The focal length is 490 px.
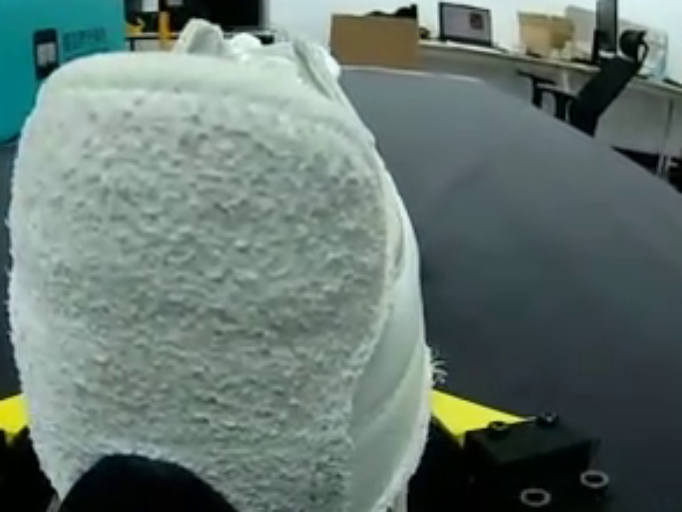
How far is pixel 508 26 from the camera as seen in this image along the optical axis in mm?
2968

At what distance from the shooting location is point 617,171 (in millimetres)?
463

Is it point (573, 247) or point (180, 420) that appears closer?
point (180, 420)

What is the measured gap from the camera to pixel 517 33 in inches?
117.37

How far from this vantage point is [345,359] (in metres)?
0.06

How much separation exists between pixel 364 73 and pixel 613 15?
2.60 meters

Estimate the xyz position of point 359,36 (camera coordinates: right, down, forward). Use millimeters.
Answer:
(127, -1093, 2303)

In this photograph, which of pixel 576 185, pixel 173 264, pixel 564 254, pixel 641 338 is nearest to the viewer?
pixel 173 264

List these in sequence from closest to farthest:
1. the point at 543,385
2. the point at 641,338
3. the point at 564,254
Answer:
the point at 543,385, the point at 641,338, the point at 564,254

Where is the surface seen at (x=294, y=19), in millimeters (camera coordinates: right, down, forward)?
(-251, -1491, 2856)

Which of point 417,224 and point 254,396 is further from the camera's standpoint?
point 417,224

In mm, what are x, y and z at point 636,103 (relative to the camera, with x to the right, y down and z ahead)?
(2422, -1098, 3275)

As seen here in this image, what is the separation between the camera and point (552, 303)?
0.23 m

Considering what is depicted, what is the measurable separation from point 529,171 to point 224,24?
250.7cm

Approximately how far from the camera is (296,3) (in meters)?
2.81

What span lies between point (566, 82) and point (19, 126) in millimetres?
3110

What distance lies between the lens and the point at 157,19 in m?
2.44

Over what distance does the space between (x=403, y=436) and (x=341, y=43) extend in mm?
2495

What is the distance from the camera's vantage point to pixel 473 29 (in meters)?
2.80

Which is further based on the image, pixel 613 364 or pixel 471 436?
pixel 613 364

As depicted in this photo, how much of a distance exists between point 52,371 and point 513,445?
0.08m

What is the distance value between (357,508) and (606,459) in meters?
0.12

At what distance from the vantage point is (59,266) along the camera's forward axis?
54 millimetres
